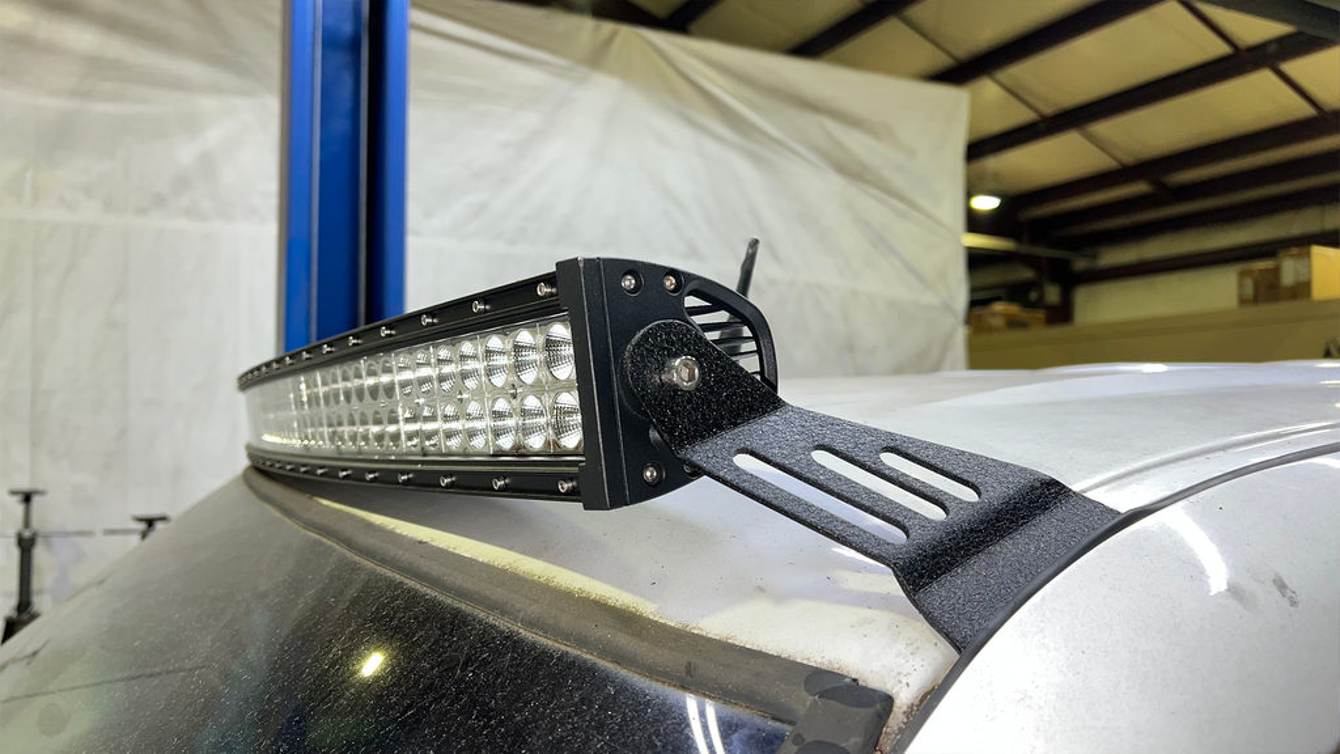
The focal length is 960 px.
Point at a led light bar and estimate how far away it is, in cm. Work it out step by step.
Position in the image: (649, 427)
Edge pixels: (246, 373), (1111, 528)
Size in the image = √((1111 − 246)² + (528 − 373)²) = 879 px
Physical size ≈ 39.5 cm
Depth = focal length × physical size ÷ size in the image = 960 × 39.5 ÷ 879 = 43.1 cm
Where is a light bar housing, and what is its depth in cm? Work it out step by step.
Position in the image: (597, 382)
Edge pixels: (251, 443), (770, 338)
Size in the image = √((770 − 251)² + (443 − 338)²) = 530 px
Physical size ≈ 23.9 cm
Depth = focal length × physical size ÷ size in the image = 960 × 23.9 ÷ 530 = 43.3 cm
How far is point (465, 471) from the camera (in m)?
0.501
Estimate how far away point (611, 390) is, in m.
0.406
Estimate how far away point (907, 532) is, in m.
0.389
